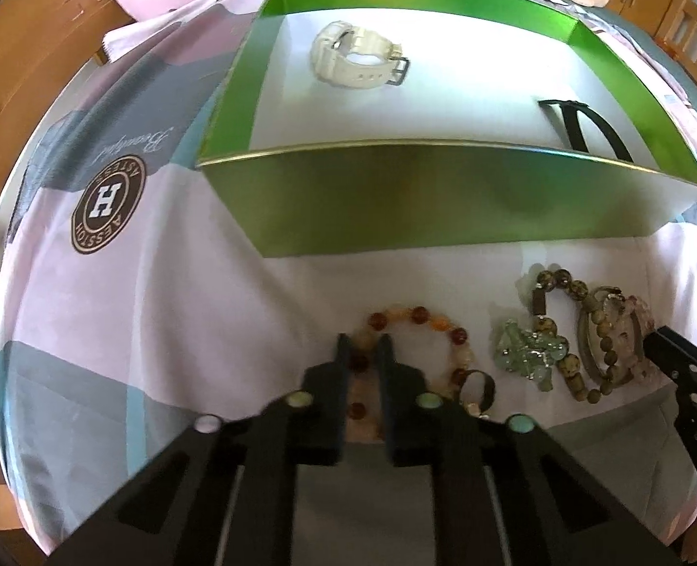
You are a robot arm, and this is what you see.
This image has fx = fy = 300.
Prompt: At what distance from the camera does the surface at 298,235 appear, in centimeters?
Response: 11.9 cm.

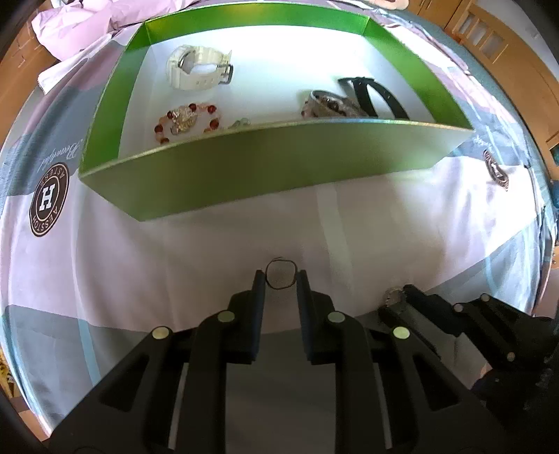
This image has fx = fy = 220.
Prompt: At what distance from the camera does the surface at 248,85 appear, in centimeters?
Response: 18.0 cm.

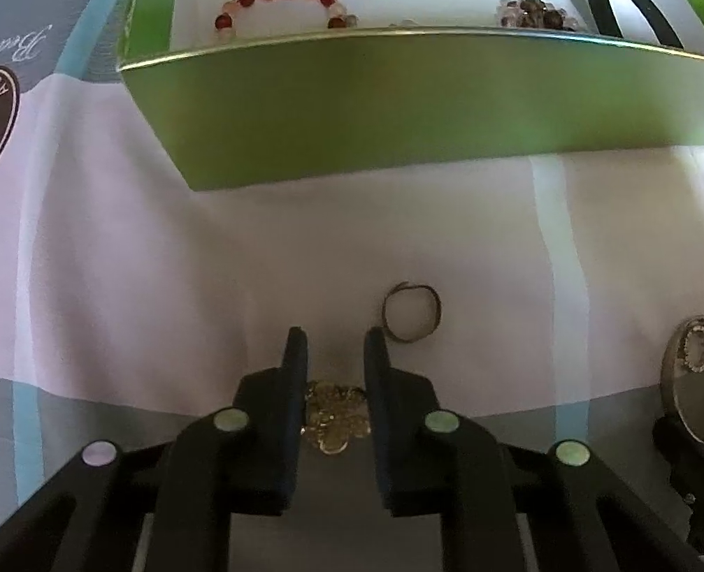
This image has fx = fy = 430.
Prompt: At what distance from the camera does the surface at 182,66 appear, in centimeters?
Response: 7.9 cm.

